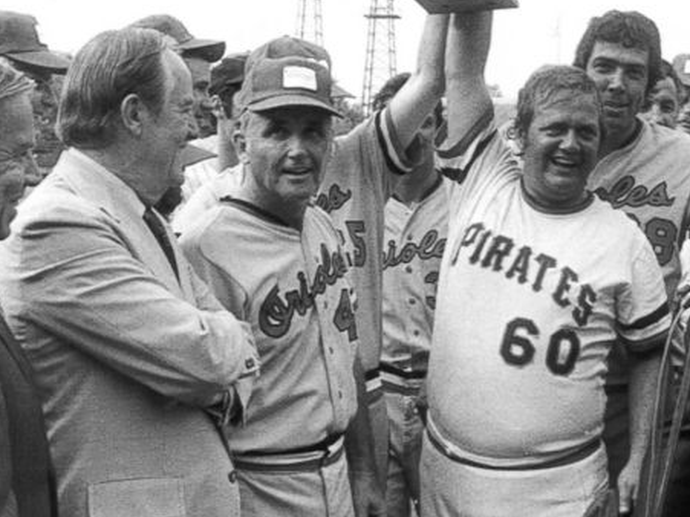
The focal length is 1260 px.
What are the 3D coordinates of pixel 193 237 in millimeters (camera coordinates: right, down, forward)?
(-415, -60, 3557)

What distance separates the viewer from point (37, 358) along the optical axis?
2.86m

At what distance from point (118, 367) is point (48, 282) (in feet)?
0.78

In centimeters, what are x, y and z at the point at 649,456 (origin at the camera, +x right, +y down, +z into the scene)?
(91, 59, 375)

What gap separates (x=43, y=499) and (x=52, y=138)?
10.1 feet

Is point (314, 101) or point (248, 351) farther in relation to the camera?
point (314, 101)

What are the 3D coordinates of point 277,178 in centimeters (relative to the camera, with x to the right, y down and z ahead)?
(-19, -22, 353)

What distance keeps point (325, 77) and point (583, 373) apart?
1.15 metres

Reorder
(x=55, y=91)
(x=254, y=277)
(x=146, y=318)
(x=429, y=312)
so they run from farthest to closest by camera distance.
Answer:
(x=429, y=312), (x=55, y=91), (x=254, y=277), (x=146, y=318)

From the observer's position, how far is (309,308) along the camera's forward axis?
3.57 meters

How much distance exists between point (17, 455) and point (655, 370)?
2.05 m

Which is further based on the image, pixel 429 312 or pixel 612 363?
pixel 429 312

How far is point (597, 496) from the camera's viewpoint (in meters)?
3.66

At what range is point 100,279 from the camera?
2.77 meters

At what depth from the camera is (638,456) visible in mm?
3759

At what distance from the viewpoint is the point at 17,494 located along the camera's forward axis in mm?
2407

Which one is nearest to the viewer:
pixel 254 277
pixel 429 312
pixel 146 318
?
pixel 146 318

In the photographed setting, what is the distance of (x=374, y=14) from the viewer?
34.8 metres

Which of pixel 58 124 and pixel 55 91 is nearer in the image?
pixel 58 124

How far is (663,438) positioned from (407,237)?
6.07ft

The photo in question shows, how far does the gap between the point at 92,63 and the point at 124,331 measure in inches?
26.3

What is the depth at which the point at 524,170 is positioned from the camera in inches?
153

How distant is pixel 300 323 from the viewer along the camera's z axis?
354 centimetres
